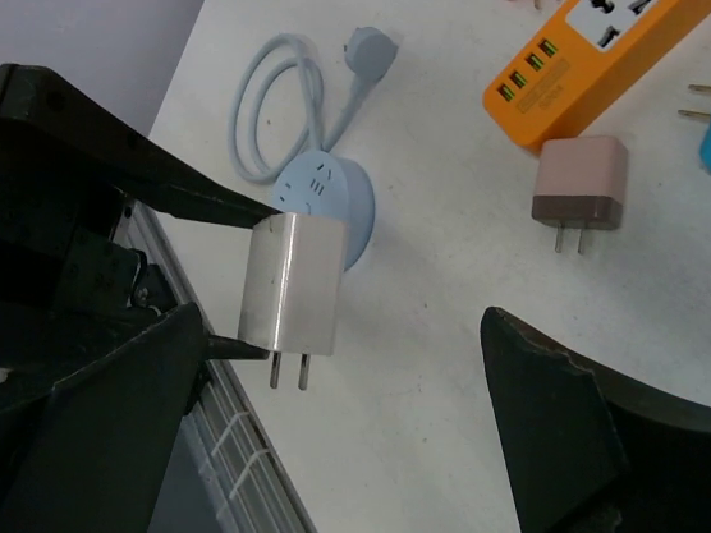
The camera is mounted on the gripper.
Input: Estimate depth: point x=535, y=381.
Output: It's about 10.4 cm away.
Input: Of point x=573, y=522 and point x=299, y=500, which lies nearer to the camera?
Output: That would be point x=573, y=522.
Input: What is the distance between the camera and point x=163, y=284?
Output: I'd say 60.7 cm.
